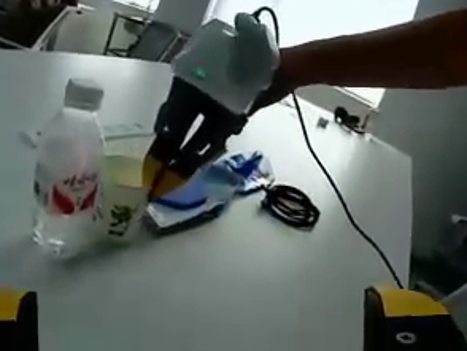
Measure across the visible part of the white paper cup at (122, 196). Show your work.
Real span: about 9.3 cm
Edge pixels: (122, 156), (122, 240)
Span in the image = 240 - 156 = 84 px
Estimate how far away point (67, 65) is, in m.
0.94
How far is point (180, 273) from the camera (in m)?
0.35
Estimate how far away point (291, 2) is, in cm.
257.0
